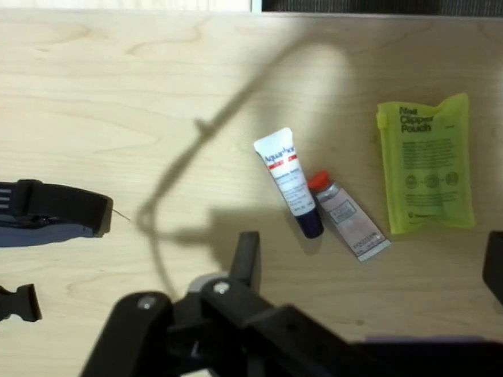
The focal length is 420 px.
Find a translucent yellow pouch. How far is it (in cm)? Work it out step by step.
Location: (422, 129)
Edges: (422, 105), (431, 219)
Size in the image = √((431 - 422)² + (219 - 105)²) = 114 px
Physical size ≈ 8.2 cm
Distance = focal length · physical size / size in the image = 420 · 8.2 / 114 = 30.2 cm
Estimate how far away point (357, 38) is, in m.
0.29
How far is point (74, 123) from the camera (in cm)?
32.4
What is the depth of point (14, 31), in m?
0.31
